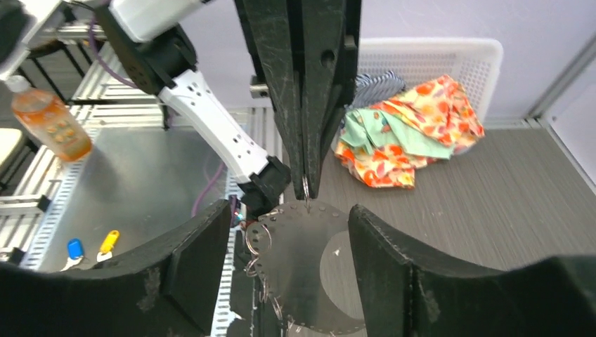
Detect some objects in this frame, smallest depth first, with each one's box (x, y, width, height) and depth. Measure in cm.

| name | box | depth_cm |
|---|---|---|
| blue key | [67, 238, 17, 22] | 57.7 |
| yellow key | [100, 230, 19, 24] | 58.6 |
| orange drink bottle | [5, 76, 87, 85] | 60.0 |
| orange floral cloth | [335, 75, 149, 113] | 65.3 |
| white plastic basket | [358, 38, 145, 84] | 66.2 |
| light green cloth | [339, 109, 116, 50] | 68.0 |

